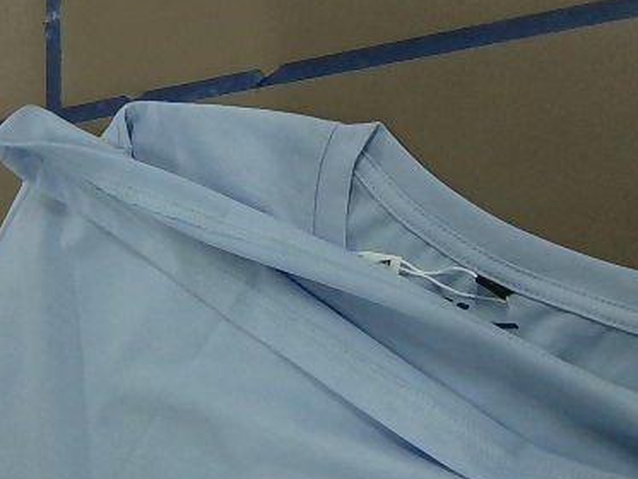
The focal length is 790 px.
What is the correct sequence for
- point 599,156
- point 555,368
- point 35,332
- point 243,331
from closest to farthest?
point 555,368 → point 599,156 → point 243,331 → point 35,332

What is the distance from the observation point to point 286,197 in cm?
36.7

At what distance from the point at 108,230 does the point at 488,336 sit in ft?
0.620

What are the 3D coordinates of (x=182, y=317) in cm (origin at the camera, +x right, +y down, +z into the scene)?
(-6.4, 3.6, 36.8)

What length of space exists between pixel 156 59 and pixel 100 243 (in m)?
0.102

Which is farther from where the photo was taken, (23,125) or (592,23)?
(23,125)

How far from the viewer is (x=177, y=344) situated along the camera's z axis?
1.201 ft

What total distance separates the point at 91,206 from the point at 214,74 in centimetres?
9.0

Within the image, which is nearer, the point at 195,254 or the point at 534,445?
the point at 534,445

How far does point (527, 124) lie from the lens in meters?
0.340

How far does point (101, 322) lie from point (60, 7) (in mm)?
185

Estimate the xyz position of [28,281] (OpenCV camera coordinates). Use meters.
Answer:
(-0.147, 0.021, 0.397)

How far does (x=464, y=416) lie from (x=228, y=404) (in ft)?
0.338

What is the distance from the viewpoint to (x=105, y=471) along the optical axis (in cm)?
37.1

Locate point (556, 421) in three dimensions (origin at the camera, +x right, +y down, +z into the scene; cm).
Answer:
(9.1, 7.0, 30.9)

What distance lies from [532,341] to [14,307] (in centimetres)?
25.2

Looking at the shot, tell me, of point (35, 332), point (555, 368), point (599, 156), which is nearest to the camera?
point (555, 368)

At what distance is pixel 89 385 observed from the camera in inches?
14.97

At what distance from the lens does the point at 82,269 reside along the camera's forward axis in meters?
0.391

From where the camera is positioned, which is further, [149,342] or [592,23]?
[149,342]

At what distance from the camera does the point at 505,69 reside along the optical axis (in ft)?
1.138

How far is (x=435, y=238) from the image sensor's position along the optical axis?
34.3 cm

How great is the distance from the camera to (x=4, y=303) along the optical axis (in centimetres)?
40.1
